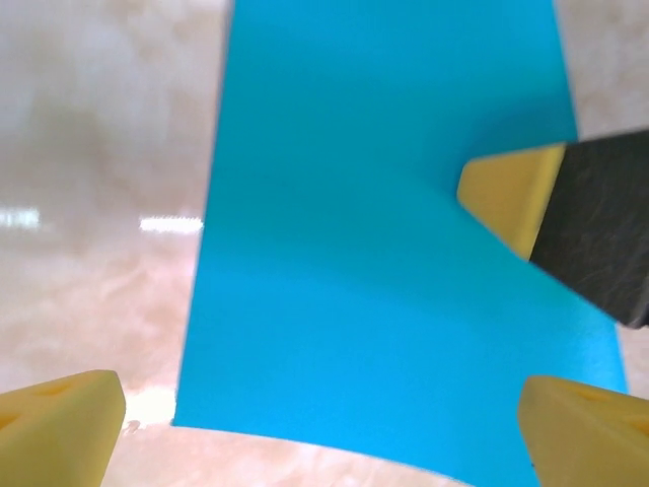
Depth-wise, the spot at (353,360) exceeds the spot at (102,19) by 2 inches.
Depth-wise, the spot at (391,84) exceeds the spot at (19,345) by 2 inches.
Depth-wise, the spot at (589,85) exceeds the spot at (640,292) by 8 inches.
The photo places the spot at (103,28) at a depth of 6 inches.
